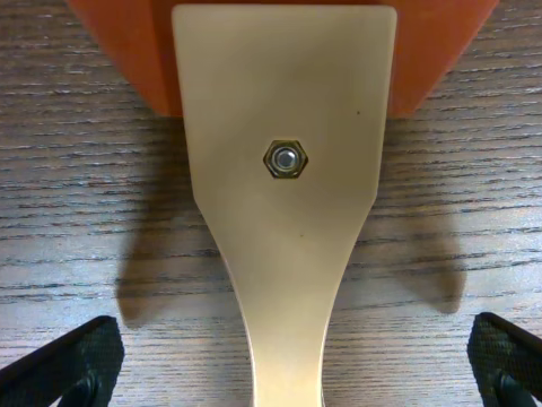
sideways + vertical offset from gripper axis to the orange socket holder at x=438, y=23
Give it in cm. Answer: 2.3 centimetres to the right / 7.3 centimetres up
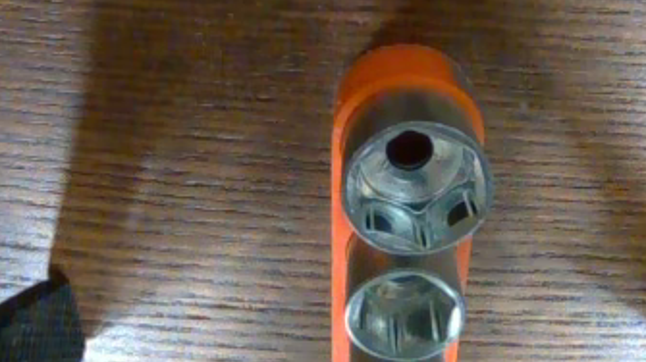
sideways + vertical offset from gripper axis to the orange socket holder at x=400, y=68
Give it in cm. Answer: 0.3 centimetres to the right / 4.2 centimetres up
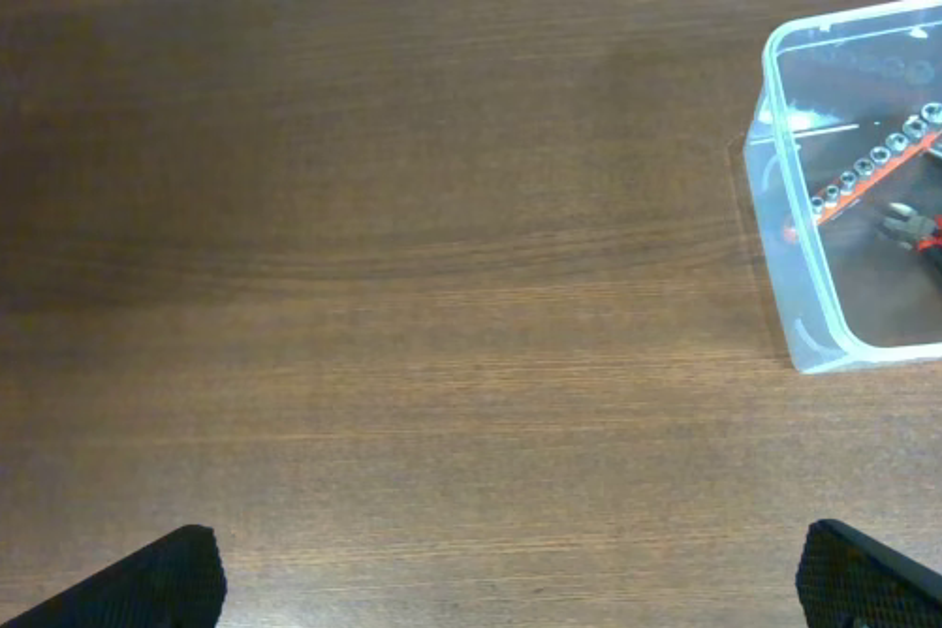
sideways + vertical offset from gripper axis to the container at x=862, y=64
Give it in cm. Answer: 19.9 centimetres to the right / 6.1 centimetres up
